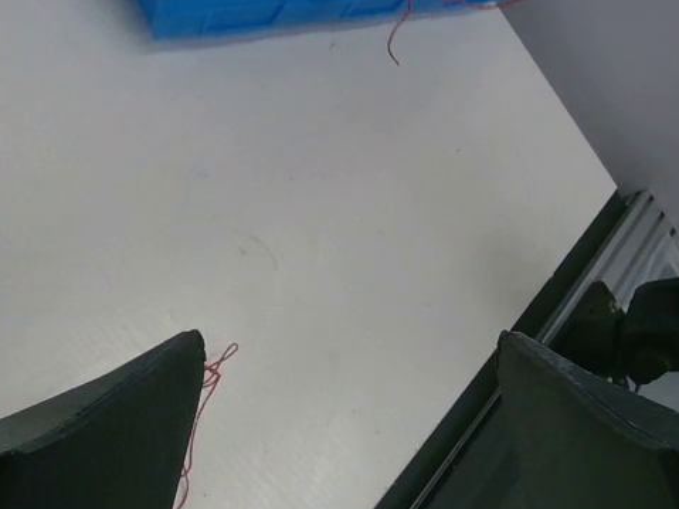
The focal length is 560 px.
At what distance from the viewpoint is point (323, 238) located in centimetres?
50.0

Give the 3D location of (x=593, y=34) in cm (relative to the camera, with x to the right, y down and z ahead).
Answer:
(32.9, -28.4, 71.9)

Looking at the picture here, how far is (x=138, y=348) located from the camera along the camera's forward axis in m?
0.399

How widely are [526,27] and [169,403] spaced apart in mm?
791

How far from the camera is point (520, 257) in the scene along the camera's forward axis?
24.39 inches

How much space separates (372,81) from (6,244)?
14.55 inches

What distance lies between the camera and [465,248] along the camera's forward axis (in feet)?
1.905

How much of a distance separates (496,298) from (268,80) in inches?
12.46

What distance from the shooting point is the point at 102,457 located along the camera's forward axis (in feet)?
0.295

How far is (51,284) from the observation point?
15.07 inches

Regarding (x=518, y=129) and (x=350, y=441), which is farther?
(x=518, y=129)

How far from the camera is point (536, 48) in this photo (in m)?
0.777

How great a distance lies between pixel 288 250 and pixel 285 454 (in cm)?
16.7

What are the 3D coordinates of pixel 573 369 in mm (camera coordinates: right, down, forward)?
(48, 23, 111)

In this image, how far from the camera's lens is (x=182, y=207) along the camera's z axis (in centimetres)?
44.4

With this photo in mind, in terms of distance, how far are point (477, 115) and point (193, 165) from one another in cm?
34.6

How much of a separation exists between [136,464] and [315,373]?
0.361 metres

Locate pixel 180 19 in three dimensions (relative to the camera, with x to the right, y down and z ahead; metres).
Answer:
(-0.121, -0.179, 0.433)

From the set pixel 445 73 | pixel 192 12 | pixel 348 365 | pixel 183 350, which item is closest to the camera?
pixel 183 350

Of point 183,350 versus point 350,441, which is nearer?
point 183,350

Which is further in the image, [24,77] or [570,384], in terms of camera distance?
[24,77]

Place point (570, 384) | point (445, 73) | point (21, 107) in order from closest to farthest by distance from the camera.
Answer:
point (570, 384), point (21, 107), point (445, 73)

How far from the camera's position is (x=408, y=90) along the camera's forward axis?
1.977 feet
